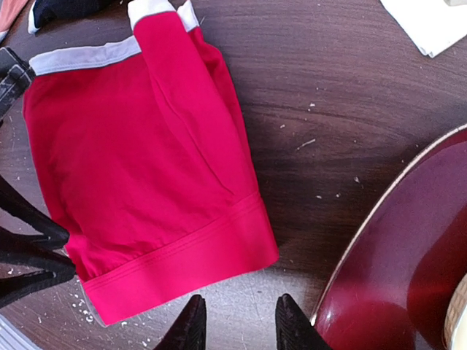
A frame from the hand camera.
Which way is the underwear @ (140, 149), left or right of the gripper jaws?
left
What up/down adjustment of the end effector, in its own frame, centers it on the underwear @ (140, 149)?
up 3.8 cm
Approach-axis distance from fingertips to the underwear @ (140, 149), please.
9.1 cm
